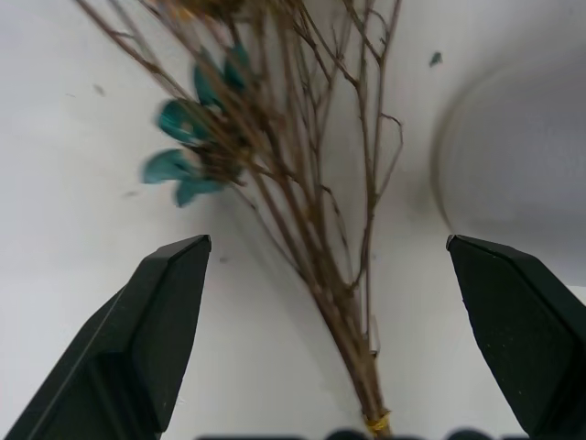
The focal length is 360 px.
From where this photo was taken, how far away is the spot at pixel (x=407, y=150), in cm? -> 13.5 centimetres
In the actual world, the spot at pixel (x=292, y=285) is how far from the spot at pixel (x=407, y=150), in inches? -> 2.6 inches
